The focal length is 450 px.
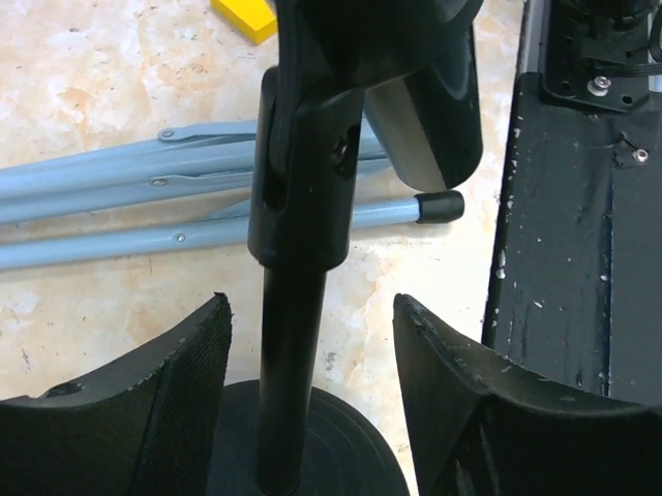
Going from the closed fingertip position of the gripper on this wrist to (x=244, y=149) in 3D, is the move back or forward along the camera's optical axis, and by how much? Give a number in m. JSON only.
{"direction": "forward", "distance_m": 0.063}

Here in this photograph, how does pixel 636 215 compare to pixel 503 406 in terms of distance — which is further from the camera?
pixel 636 215

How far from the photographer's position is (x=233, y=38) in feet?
1.002

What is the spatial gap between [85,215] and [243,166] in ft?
0.359

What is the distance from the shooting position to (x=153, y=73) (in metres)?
0.291

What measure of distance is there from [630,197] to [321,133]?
0.266m

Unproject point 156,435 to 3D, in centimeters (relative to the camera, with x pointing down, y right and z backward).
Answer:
(3.3, -3.1, -7.7)

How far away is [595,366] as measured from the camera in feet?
0.797

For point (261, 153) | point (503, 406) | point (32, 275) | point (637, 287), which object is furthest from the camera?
point (637, 287)

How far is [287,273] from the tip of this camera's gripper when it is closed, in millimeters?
47

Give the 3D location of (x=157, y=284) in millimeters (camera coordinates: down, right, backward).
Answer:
(20, -96, -242)

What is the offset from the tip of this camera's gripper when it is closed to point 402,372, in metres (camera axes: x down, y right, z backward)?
(0.018, 0.027, 0.016)

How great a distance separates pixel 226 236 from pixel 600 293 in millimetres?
213

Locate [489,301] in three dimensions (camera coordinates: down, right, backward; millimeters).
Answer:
(30, 90, -257)

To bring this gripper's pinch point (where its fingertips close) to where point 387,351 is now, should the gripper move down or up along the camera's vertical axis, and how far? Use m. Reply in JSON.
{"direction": "down", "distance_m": 0.036}

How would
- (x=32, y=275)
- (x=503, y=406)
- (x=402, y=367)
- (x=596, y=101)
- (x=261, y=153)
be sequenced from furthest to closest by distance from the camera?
1. (x=596, y=101)
2. (x=32, y=275)
3. (x=402, y=367)
4. (x=261, y=153)
5. (x=503, y=406)

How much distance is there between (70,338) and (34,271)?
45 mm

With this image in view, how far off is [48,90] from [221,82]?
0.112 metres

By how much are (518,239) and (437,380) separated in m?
0.194

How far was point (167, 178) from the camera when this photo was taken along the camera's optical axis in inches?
8.25

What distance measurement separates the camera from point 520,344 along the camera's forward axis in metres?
0.245

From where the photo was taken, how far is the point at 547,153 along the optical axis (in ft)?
0.952

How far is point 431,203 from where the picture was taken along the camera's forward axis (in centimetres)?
25.1

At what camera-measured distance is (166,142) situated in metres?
0.242

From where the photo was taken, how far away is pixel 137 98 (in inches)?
11.13

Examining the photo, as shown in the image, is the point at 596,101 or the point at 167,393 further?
the point at 596,101
